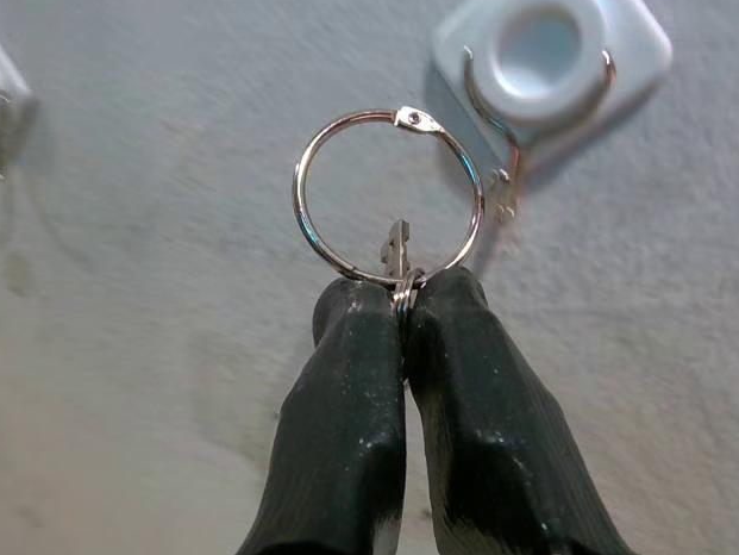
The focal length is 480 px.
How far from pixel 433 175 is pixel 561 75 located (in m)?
0.04

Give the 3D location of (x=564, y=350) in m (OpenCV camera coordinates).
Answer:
(0.048, 0.018, 0.120)

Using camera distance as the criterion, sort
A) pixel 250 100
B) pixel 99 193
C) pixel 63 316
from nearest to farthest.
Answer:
pixel 250 100
pixel 99 193
pixel 63 316

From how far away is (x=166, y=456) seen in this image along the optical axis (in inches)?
8.76

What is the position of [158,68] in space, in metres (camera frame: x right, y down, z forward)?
(-0.070, -0.070, 0.160)

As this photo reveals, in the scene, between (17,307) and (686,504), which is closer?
(686,504)

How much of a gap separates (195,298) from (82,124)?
0.263 ft

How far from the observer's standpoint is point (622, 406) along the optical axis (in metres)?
0.12

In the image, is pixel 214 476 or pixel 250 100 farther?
pixel 214 476

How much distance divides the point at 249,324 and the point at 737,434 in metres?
0.14

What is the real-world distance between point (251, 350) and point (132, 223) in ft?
0.23

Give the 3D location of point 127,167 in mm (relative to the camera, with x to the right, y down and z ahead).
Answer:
(-91, -41, 180)

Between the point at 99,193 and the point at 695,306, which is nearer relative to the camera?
the point at 695,306

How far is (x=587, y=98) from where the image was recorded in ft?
0.33

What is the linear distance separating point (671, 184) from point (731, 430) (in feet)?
0.18

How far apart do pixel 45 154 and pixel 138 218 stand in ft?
0.18

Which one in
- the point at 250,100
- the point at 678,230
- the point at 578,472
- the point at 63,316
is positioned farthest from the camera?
the point at 63,316

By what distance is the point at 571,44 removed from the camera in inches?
3.80

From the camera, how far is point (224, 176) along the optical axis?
0.520ft

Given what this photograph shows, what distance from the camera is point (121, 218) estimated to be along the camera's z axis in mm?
190

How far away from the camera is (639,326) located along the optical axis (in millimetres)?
110

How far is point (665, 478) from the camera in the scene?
117mm

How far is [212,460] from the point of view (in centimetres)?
20.6
